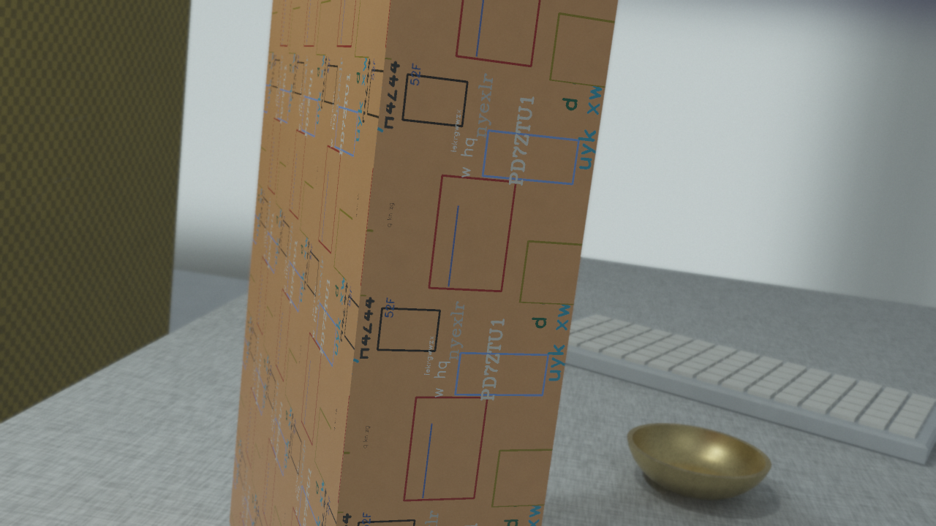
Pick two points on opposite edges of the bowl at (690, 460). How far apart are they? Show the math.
True size ≈ 7.1 cm
Endpoints: (629, 447), (763, 477)
Apparent size = √((763 - 629)² + (477 - 447)²) = 137 px
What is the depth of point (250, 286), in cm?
40.3
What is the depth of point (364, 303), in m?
0.221
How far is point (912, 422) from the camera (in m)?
0.651
